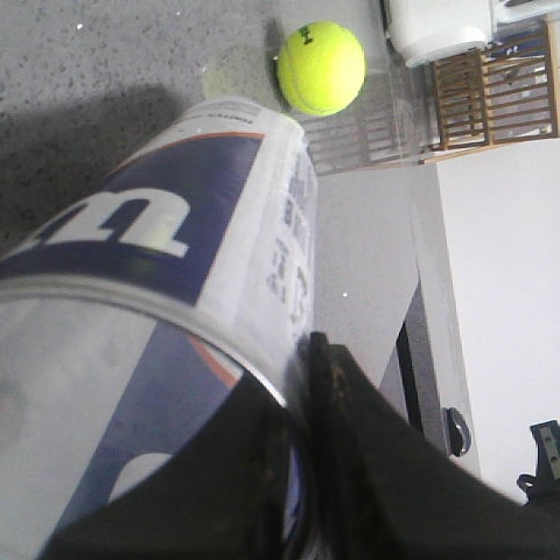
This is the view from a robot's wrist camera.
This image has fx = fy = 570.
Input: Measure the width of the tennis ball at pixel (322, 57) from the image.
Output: approx. 0.059m
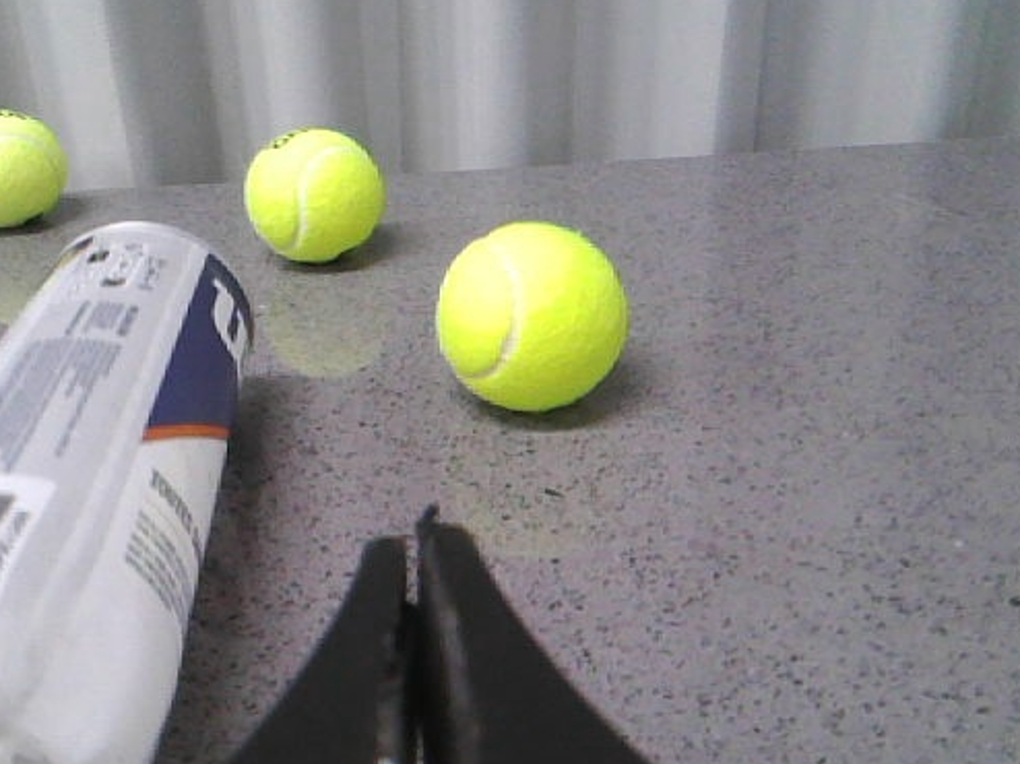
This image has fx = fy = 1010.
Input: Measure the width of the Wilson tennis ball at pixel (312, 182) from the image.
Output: approx. 0.064m
